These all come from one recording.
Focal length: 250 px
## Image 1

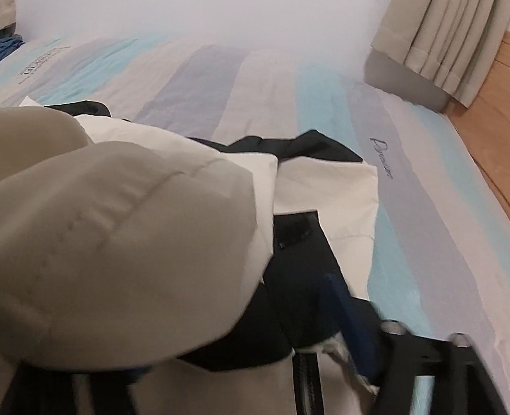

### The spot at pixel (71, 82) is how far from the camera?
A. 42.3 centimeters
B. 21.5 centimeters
A

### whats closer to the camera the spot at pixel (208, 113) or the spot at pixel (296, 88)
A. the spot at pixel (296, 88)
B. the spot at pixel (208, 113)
B

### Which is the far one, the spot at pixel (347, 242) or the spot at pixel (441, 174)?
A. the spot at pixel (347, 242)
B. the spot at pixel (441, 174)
B

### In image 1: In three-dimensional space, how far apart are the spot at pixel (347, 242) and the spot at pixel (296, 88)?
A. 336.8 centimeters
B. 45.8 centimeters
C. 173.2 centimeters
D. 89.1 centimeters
B

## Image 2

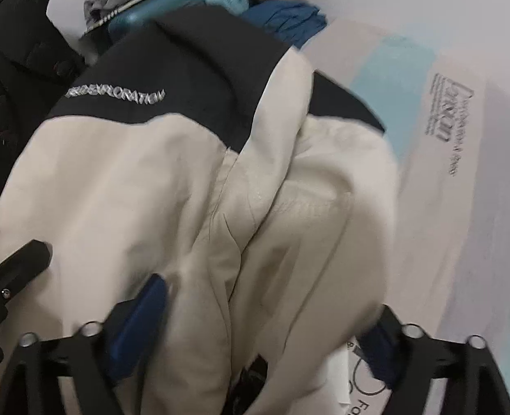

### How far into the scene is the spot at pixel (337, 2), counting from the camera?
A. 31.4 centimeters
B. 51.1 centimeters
B

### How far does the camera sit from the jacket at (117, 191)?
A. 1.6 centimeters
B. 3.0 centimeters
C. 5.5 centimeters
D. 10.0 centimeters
D

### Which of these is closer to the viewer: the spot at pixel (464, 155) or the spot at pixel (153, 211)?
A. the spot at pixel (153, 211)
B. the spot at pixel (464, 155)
A

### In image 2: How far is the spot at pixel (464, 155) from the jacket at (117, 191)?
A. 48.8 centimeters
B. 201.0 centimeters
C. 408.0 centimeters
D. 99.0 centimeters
A

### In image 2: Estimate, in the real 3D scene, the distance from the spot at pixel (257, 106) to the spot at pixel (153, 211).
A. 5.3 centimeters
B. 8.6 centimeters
B

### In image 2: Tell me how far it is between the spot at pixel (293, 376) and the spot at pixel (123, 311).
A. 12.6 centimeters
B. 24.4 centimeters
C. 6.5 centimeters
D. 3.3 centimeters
C

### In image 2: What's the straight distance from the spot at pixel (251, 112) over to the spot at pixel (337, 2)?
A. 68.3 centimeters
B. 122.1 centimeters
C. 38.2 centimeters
A

